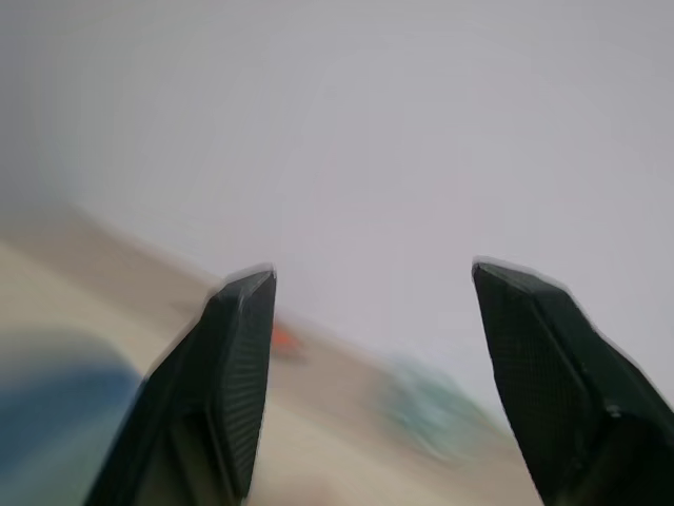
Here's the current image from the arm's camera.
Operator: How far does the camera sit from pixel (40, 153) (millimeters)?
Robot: 862
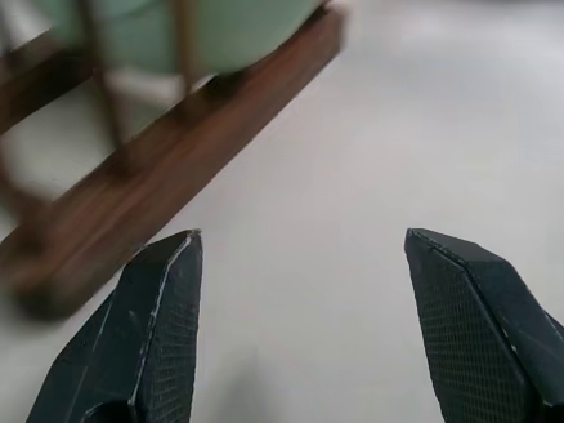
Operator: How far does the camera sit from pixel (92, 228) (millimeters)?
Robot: 150
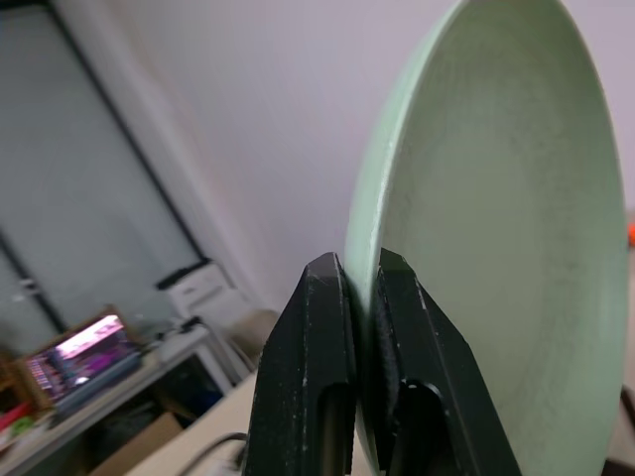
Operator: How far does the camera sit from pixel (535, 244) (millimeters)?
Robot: 175
